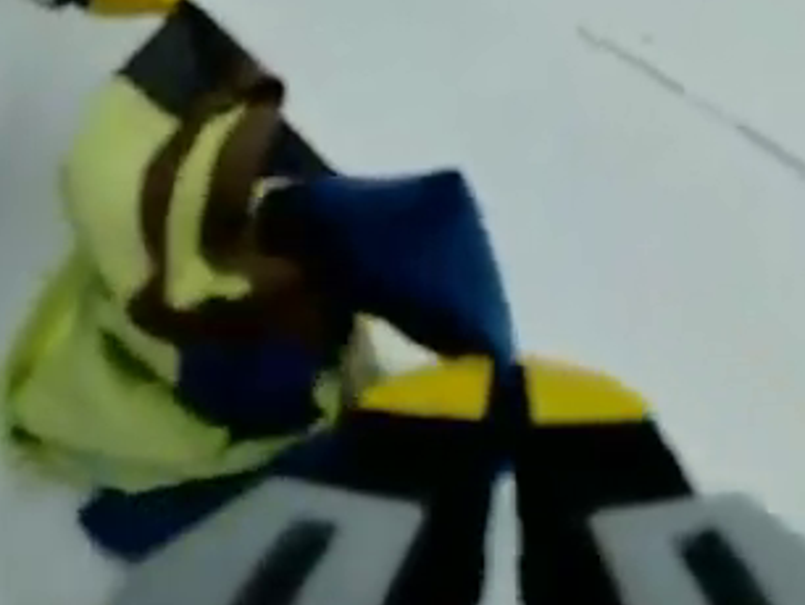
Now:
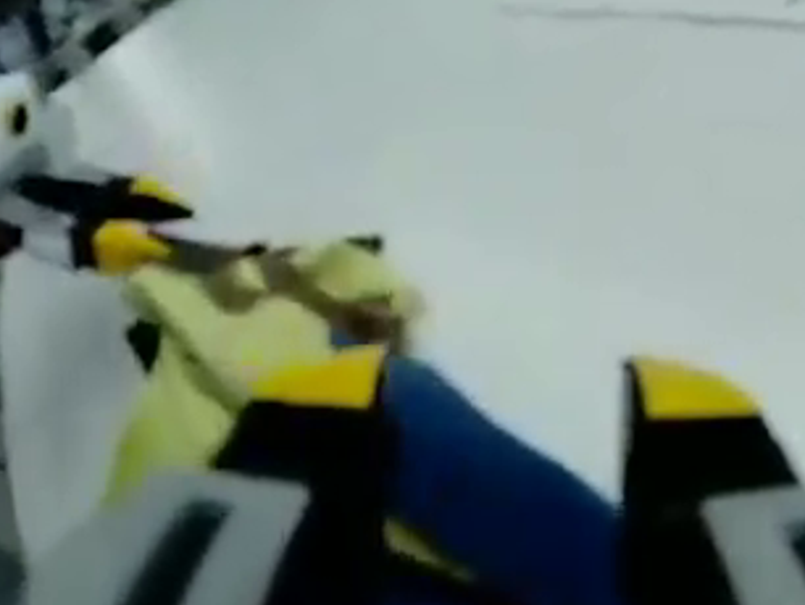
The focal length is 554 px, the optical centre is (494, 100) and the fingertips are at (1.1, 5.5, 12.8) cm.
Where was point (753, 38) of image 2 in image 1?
[786, 179]
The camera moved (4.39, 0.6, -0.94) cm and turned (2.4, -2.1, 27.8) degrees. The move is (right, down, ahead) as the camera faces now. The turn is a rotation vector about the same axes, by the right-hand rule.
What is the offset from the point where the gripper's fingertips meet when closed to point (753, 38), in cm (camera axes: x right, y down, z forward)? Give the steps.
Match in image 1: (786, 179)
Lens distortion: too large to triangulate
Depth by eye ~ 32.2 cm
Right of the camera ~ 16.4 cm
Down from the camera ~ -4.0 cm
Offset = (right, down, depth) - fingertips = (16.4, -4.0, 32.2) - (1.1, 5.5, 12.8) = (15.3, -9.5, 19.4) cm
If I closed now, would that point be between the fingertips? no
